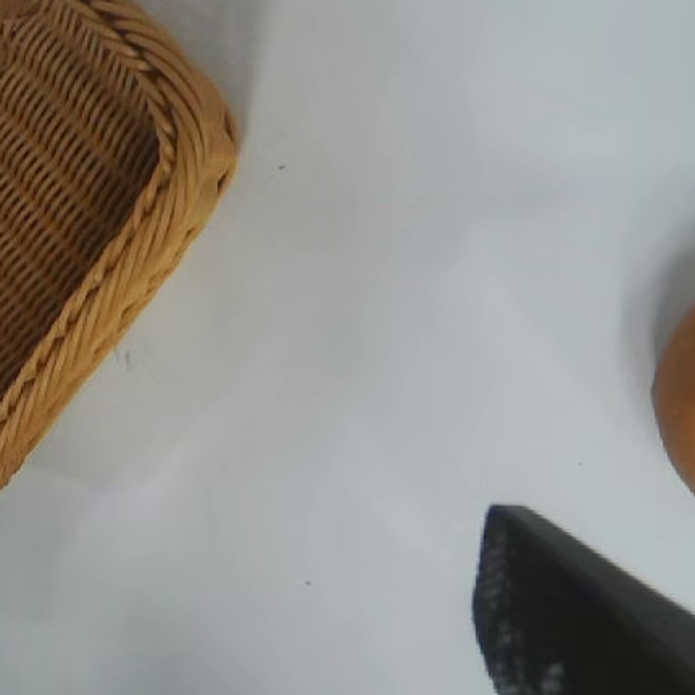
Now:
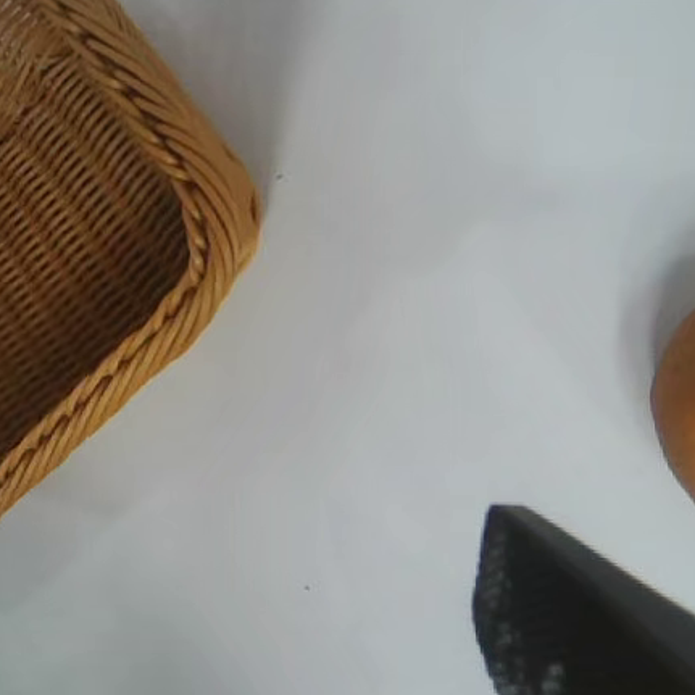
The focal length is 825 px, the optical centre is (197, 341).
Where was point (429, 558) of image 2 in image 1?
[432, 554]
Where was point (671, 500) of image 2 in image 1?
[672, 497]
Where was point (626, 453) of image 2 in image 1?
[627, 450]
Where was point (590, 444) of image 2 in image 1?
[592, 441]
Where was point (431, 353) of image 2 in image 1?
[434, 351]
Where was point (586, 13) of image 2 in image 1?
[589, 14]
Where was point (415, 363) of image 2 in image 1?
[418, 360]
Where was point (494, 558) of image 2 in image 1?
on the gripper
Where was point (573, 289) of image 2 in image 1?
[575, 287]
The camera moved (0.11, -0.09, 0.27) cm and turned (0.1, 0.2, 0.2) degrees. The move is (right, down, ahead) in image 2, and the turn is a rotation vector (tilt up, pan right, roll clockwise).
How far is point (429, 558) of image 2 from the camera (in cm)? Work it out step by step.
In image 1: (432, 554)
Lens distortion: small
With the camera's turn undone = (432, 554) rotated by (-0.1, -0.2, -0.2) degrees = (430, 555)
Disparity in y = 555 - 558 = -3 px, too small to triangulate
Depth by eye ~ 31.4 cm
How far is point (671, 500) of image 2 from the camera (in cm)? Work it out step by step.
In image 1: (672, 497)
Lens distortion: small
With the camera's turn undone = (672, 497) rotated by (-0.1, -0.2, -0.2) degrees = (669, 497)
Disparity in y = 497 - 500 = -3 px, too small to triangulate
Depth by eye ~ 27.1 cm
